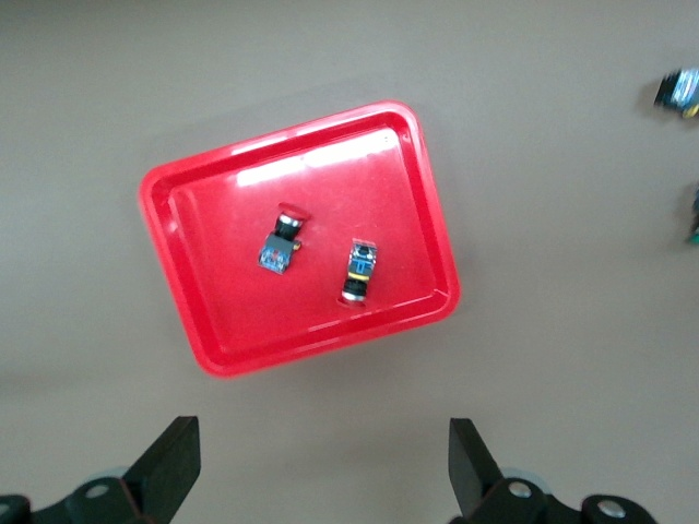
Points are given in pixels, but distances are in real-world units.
Question: For the log: distance between pixel (654, 454) and pixel (462, 100)?
Answer: 21.1 inches

Question: Could you figure out which of pixel (654, 454) and pixel (602, 36) is farther away?
Answer: Pixel (654, 454)

Question: What's the distance to pixel (52, 67) from the camera position?
Answer: 18.9 inches

